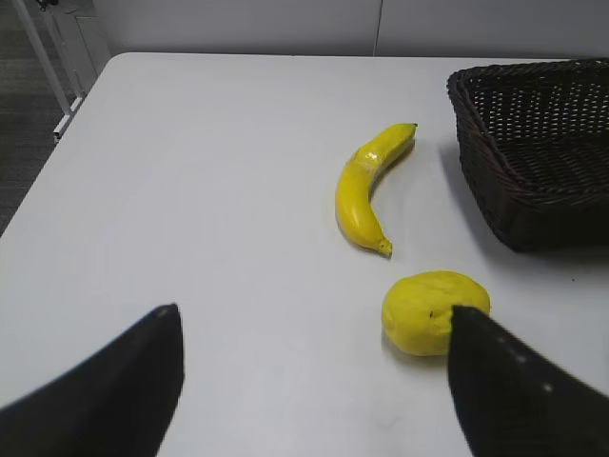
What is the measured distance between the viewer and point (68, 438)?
68 millimetres

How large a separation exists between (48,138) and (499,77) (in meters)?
1.60

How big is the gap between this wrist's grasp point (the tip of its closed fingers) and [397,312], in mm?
247

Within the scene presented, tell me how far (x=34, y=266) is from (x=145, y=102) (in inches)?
10.95

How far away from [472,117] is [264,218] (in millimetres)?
226

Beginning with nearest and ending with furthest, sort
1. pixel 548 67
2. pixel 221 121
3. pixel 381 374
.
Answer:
1. pixel 381 374
2. pixel 548 67
3. pixel 221 121

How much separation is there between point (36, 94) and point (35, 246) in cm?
166.0

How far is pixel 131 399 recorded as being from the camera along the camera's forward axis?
91 millimetres

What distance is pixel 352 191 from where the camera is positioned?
0.47 meters

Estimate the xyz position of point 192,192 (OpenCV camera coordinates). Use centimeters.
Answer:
(-12.6, -2.5, 51.4)

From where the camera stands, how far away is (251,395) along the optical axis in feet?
1.18

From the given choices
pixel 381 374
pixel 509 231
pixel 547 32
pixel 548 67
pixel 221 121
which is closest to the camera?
pixel 381 374

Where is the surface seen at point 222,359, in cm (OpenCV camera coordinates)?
(-6.9, 11.7, 38.0)

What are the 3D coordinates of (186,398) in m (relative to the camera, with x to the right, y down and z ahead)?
(-0.093, 0.140, 0.360)

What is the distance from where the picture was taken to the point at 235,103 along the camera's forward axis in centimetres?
62.9

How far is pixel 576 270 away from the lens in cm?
43.0

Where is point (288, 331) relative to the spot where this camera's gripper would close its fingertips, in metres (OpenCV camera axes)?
(-0.018, 0.066, 0.275)

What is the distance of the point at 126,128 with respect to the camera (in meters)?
0.60

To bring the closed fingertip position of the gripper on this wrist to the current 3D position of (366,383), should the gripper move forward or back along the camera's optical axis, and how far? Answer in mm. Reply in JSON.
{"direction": "forward", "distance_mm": 243}

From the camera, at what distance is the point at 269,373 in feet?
1.22

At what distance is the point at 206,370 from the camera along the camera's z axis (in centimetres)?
37.4

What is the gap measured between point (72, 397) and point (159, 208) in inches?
17.33

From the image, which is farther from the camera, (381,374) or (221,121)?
(221,121)

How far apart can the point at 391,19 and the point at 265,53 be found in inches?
7.76

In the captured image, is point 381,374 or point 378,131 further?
point 378,131

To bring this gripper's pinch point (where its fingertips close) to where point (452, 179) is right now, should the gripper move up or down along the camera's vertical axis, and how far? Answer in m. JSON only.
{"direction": "up", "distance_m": 0.072}
